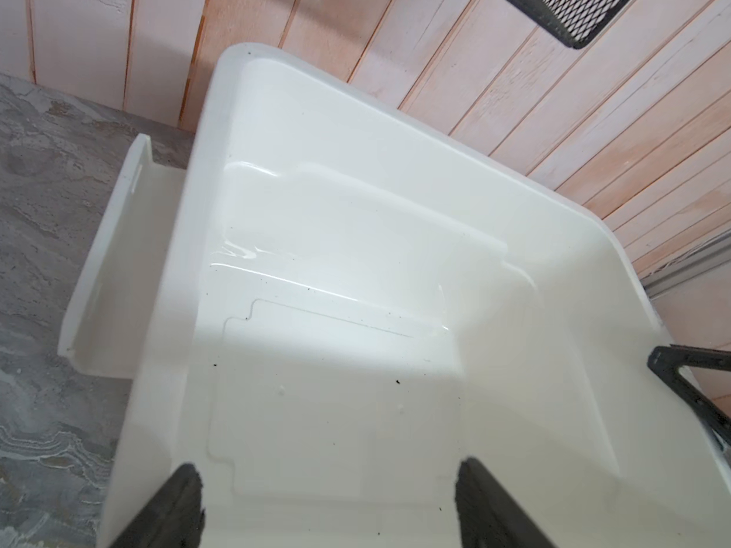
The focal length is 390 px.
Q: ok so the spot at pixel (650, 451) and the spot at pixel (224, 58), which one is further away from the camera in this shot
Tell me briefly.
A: It's the spot at pixel (650, 451).
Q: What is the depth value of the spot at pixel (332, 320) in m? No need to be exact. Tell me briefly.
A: Estimated at 0.36 meters.
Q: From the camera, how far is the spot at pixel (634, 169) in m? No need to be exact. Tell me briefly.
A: 0.58 meters.
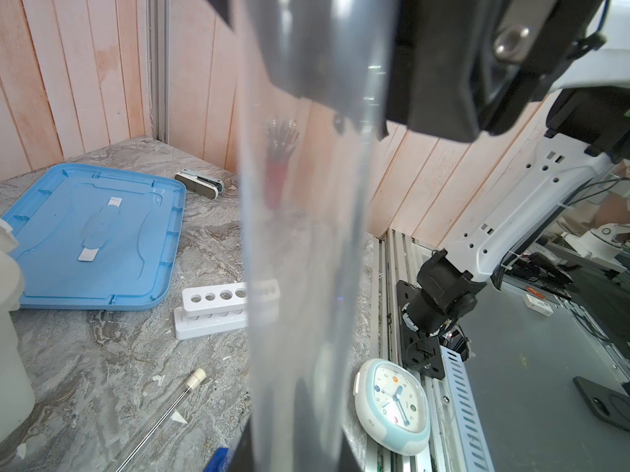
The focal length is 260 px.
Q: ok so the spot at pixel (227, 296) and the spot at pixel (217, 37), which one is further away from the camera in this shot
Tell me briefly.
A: It's the spot at pixel (217, 37).
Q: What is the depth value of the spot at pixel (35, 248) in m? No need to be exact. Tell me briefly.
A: Estimated at 0.35 meters.
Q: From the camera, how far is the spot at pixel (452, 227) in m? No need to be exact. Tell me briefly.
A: 0.77 meters.
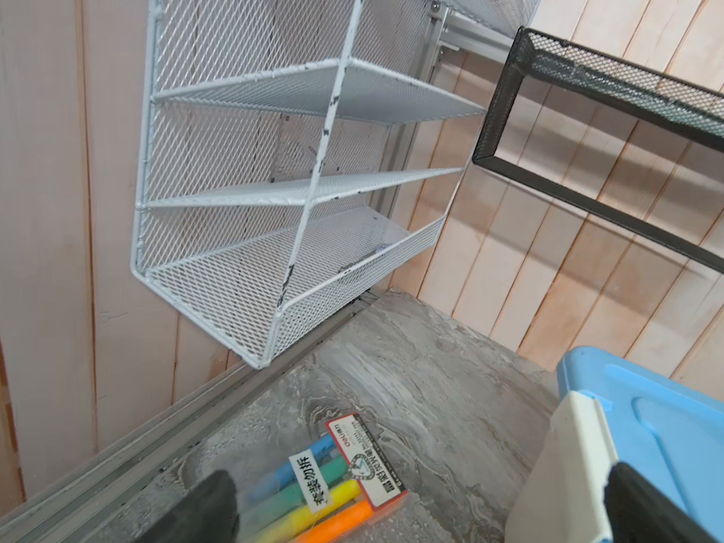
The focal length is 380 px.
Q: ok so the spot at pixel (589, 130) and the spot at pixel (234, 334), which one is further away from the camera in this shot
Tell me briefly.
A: It's the spot at pixel (589, 130).
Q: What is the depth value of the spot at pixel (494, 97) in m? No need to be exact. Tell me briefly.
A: Estimated at 0.38 meters.
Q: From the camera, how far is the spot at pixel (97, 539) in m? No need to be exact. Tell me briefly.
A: 0.28 meters.
